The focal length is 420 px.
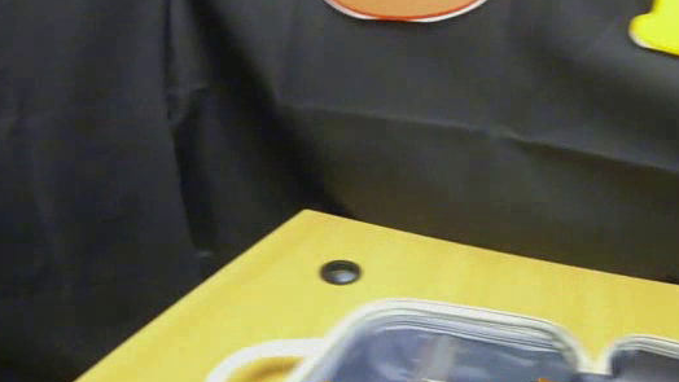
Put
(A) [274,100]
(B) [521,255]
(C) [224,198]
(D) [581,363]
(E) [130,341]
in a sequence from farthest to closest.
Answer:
1. (C) [224,198]
2. (A) [274,100]
3. (B) [521,255]
4. (E) [130,341]
5. (D) [581,363]

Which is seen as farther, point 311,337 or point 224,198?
point 224,198

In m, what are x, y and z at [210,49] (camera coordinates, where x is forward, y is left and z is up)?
(0.616, 0.219, 0.255)

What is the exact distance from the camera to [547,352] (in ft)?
0.93

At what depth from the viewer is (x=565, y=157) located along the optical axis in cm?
45.1

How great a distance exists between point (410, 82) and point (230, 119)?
30.4cm

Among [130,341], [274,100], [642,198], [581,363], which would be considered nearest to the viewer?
[581,363]

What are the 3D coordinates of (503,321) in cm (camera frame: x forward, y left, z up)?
(30.6, -13.2, -12.3)

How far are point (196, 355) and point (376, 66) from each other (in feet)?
1.44

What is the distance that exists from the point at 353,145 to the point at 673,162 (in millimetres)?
428

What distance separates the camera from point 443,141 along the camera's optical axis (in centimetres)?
52.0

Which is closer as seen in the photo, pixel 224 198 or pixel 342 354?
pixel 342 354

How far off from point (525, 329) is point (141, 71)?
2.170 feet

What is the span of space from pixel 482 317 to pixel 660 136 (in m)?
0.34

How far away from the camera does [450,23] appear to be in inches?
18.59

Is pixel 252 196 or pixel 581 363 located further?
pixel 252 196

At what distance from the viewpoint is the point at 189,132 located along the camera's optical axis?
667mm

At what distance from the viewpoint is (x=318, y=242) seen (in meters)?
0.55

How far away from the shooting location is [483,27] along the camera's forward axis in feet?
1.49

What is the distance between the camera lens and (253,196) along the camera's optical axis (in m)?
0.70

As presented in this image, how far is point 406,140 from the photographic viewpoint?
0.54 m

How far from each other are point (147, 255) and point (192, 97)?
306 millimetres

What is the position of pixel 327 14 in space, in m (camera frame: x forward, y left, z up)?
(0.538, 0.031, 0.279)
